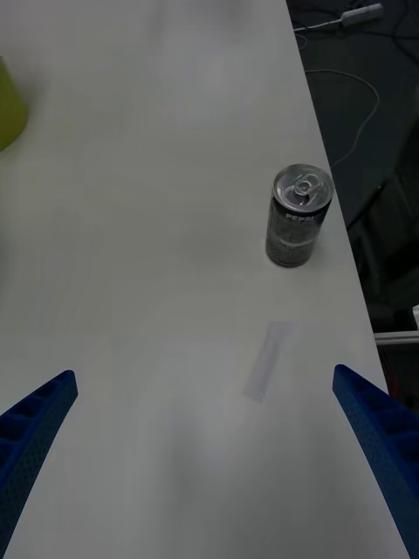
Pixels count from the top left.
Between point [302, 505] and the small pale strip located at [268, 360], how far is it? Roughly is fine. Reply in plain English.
About 12cm.
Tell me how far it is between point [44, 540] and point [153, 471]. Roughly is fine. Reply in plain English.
approx 10cm
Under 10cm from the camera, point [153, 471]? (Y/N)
N
